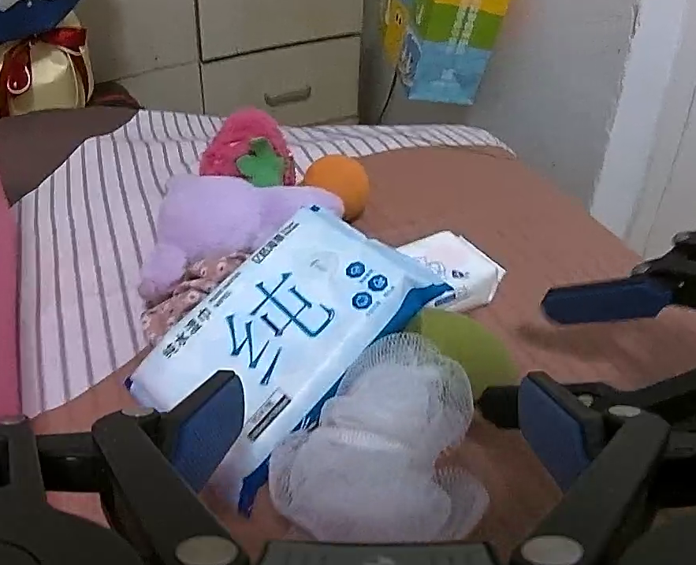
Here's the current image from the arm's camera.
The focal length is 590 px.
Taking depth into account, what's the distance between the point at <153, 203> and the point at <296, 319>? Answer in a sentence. Taking depth into account, the point at <153, 203> and the point at <296, 319> are 0.169 meters apart.
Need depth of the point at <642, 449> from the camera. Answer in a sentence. The range from the camera to the point at <642, 449> is 0.083 meters.
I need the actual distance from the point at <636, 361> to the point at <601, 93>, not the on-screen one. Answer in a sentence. The vector from the point at <636, 361> to the point at <601, 93> has a length of 0.489 meters.
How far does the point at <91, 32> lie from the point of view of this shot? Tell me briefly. The depth of the point at <91, 32> is 0.873 meters.
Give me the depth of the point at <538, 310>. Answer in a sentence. The point at <538, 310> has a depth from the camera of 0.306 meters.
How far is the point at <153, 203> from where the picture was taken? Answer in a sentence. Seen from the camera, the point at <153, 203> lies at a depth of 0.356 meters.
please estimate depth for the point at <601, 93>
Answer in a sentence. The camera is separated from the point at <601, 93> by 0.649 meters.
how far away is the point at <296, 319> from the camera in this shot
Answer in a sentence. From the lens, the point at <296, 319> is about 0.237 meters away.
